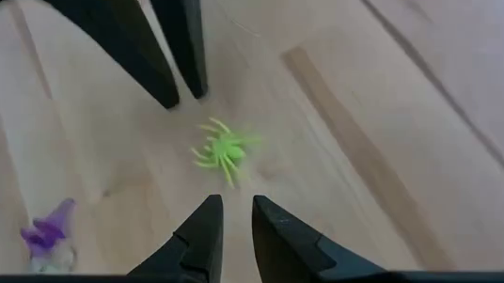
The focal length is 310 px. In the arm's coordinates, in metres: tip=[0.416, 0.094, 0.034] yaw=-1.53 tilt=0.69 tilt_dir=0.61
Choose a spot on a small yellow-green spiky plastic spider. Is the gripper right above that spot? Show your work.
Small yellow-green spiky plastic spider: pixel (226, 152)
Going straight down, the gripper lands at: (267, 214)
Error right in the image: about -0.019 m
Error up in the image: about 0.030 m
Image right, in the arm's axes = (cos(yaw), sin(yaw)) = (cos(-1.53), sin(-1.53)) = (0.041, -0.999)
Image up, in the arm's axes = (-sin(yaw), cos(yaw)) = (0.999, 0.041)
Move = error right * image right + error up * image up = -0.019 * (0.041, -0.999) + 0.030 * (0.999, 0.041) = (0.029, 0.020) m
New position = tip + move = (0.416, 0.094) + (0.029, 0.020) = (0.445, 0.114) m
Distance to move = sqrt(0.029^2 + 0.020^2) = 0.035 m
Lined up (within 0.02 m)? 0.035 >= 0.02, so no
